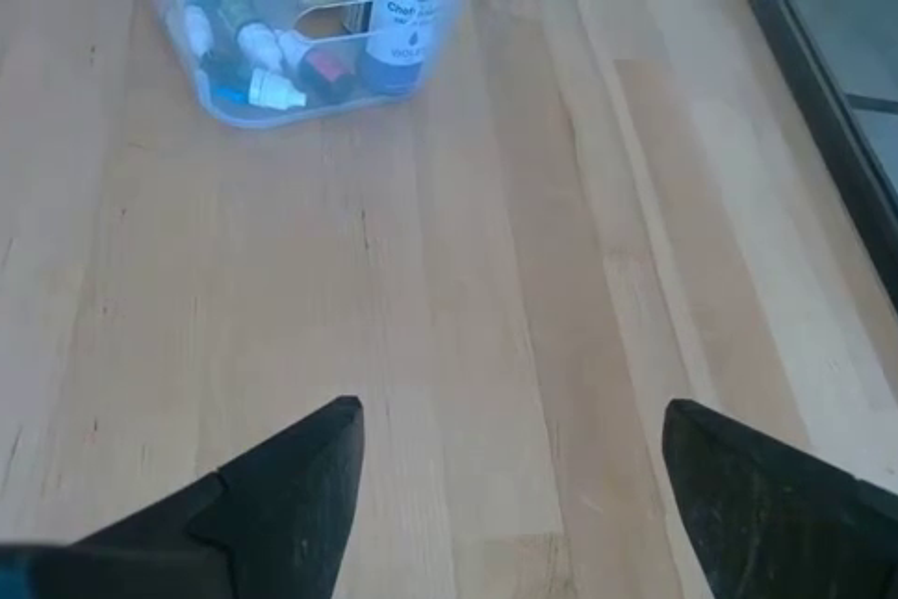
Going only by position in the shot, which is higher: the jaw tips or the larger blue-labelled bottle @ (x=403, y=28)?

the larger blue-labelled bottle @ (x=403, y=28)

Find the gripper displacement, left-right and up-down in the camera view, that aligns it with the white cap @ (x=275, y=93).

96 mm left, 64 mm up

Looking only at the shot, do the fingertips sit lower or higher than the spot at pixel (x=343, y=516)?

higher

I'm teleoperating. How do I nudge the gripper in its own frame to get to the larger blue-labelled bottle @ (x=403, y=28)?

35 mm left, 92 mm up, 213 mm forward

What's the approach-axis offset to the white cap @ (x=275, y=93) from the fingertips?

209 mm

